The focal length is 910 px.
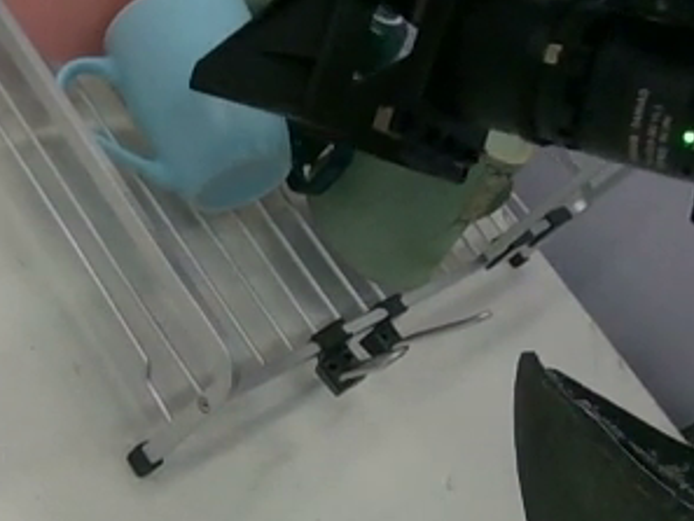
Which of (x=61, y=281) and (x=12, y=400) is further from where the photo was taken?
(x=61, y=281)

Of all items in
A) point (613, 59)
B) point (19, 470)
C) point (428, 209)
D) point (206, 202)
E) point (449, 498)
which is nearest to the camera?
point (613, 59)

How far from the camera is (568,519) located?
122 millimetres

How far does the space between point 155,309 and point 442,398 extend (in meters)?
0.21

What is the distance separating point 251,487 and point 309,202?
0.577ft

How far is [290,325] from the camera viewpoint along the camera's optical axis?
56.1 centimetres

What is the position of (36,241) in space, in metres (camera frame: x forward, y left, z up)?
(0.483, 0.168, 0.010)

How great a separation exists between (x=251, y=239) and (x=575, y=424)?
474 mm

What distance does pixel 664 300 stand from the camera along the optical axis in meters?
0.81

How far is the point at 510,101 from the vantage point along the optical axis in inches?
13.77

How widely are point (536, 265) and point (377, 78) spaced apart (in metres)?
0.47

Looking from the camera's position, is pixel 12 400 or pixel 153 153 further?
pixel 153 153

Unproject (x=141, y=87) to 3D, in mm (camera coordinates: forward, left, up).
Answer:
(448, 102, 86)

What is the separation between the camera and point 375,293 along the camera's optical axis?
59.2 cm

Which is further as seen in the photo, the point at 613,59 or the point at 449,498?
the point at 449,498

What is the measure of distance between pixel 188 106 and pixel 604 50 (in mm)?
205

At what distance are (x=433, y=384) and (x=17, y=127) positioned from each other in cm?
31.2

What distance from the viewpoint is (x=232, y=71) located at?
0.37 meters

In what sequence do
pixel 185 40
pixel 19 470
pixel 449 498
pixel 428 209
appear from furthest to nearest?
pixel 449 498 → pixel 428 209 → pixel 185 40 → pixel 19 470

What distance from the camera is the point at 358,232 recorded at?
1.754ft

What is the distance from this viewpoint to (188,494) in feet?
1.49

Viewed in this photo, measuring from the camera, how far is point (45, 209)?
19.64 inches

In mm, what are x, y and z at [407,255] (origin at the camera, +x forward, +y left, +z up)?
(538, -35, 3)
